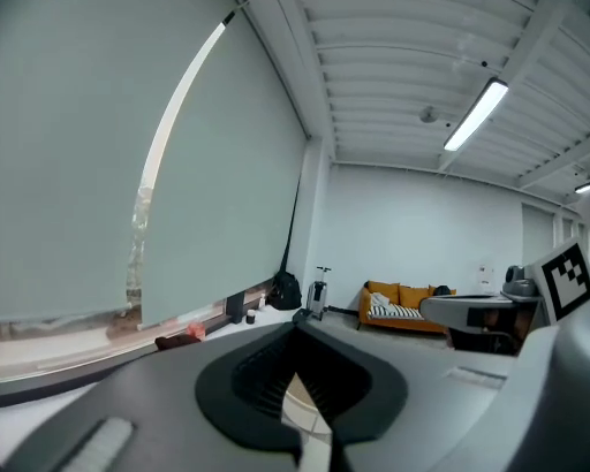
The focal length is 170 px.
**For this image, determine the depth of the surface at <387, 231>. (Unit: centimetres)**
280.2 centimetres

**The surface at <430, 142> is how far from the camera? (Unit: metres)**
2.089 metres

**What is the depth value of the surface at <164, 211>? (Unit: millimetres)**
593 millimetres

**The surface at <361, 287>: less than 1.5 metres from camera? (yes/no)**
no

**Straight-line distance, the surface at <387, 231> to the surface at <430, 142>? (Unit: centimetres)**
162.5 centimetres

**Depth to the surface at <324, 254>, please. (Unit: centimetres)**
303.0 centimetres

